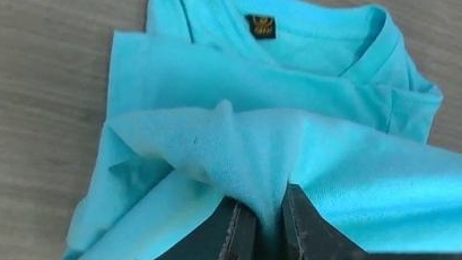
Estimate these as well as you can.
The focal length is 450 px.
**Left or right of the claw is the turquoise cloth @ (301, 95)?**
right

**Measured only along the gripper's pointing direction, how far away from the fingertips is the turquoise cloth @ (301, 95)?**
115 millimetres

